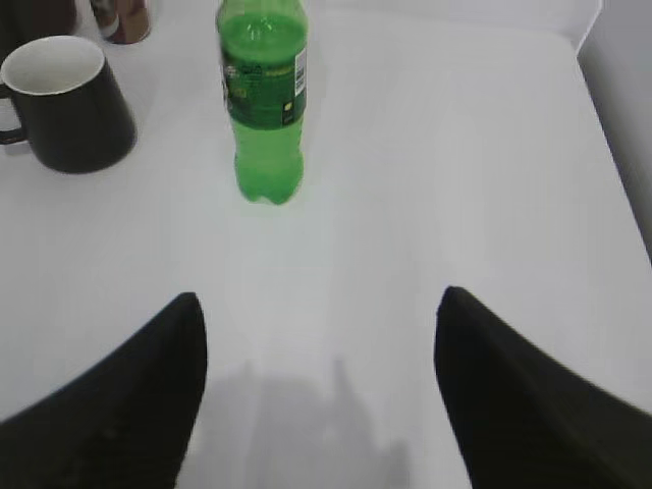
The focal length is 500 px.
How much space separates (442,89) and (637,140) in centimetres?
20.2

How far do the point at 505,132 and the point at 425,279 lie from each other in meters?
0.20

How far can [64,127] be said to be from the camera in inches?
15.81

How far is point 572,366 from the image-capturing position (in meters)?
0.36

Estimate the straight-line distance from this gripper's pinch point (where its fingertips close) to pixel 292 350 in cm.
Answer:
24.7

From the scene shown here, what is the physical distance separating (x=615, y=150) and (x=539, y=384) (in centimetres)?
55.2

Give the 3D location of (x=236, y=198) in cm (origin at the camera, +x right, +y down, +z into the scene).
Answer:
(-8.0, -2.4, 43.8)

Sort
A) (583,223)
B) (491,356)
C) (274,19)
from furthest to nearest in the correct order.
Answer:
(583,223) > (274,19) > (491,356)

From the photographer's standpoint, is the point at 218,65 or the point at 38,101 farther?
the point at 218,65

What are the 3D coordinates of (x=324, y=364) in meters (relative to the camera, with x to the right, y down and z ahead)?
(-0.003, 0.098, 0.354)

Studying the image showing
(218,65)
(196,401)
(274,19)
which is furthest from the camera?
(218,65)

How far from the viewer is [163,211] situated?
425 millimetres

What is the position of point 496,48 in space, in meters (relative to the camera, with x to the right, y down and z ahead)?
(0.195, -0.206, 0.583)

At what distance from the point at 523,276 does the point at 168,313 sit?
0.35 metres

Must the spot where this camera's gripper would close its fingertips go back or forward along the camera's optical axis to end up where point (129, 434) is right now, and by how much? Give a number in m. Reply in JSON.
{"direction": "back", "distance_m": 0.044}

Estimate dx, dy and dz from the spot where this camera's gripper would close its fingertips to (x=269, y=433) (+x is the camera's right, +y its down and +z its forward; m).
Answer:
(-0.037, 0.109, 0.205)

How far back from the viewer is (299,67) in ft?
1.14

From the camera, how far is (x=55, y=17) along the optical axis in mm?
524

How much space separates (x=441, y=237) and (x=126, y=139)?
0.29 m

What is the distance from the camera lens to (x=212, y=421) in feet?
1.08

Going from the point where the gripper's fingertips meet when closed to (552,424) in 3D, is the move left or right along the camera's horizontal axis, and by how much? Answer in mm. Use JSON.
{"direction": "right", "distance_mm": 31}

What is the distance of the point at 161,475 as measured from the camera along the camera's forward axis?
0.09 meters

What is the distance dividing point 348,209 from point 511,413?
0.36 metres

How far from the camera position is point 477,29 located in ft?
1.98

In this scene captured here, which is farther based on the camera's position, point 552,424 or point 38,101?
point 38,101

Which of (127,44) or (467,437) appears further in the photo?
(127,44)

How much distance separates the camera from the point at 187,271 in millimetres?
392
